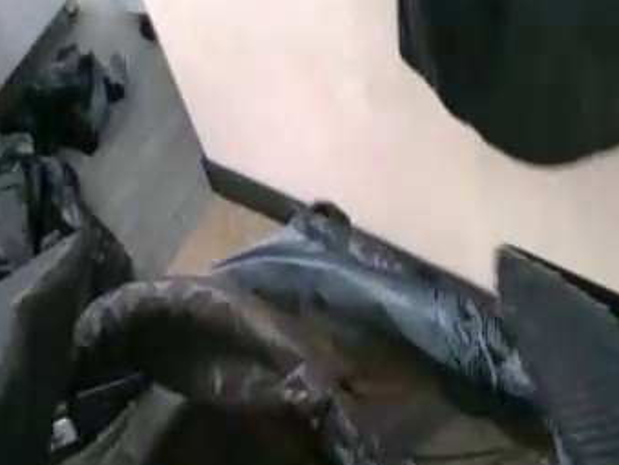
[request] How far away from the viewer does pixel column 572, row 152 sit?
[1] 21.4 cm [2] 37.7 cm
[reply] [2]
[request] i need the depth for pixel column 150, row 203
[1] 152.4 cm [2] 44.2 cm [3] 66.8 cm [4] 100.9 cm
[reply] [4]
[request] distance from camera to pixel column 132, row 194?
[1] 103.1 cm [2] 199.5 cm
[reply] [1]
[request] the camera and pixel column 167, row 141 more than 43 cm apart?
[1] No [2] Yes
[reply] [2]
